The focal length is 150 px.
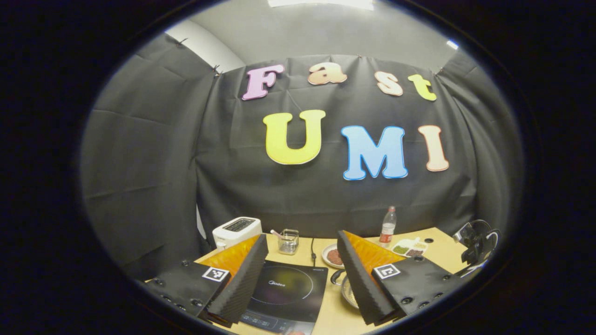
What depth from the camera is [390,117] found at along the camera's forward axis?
677mm

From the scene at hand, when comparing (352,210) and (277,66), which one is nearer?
(352,210)

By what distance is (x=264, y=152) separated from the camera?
2.561 ft

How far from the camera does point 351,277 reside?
7.6 centimetres

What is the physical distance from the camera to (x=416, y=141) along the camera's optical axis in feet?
2.054

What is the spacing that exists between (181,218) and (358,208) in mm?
1023

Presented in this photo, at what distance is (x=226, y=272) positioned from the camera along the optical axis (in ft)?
0.207

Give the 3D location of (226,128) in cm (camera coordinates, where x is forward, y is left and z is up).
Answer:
(85.3, 46.4, 30.8)

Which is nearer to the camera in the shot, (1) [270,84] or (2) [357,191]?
(2) [357,191]

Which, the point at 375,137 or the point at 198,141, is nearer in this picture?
the point at 375,137

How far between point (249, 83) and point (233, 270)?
1.201m

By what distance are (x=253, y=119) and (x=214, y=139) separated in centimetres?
30.4

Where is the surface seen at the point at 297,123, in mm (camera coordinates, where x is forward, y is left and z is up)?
(780, 2, 292)

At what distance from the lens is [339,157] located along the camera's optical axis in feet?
2.340

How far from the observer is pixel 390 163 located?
2.157 feet

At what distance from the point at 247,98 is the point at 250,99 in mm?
32

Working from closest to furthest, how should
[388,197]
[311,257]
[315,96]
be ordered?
[311,257]
[388,197]
[315,96]

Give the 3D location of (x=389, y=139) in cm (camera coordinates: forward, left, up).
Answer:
(66.5, -48.5, 18.1)

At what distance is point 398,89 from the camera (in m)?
0.684

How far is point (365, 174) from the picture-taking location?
68.3 cm

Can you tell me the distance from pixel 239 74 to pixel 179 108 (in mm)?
599

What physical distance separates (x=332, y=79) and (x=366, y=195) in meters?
0.835

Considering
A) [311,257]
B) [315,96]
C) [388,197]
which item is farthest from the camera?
[315,96]
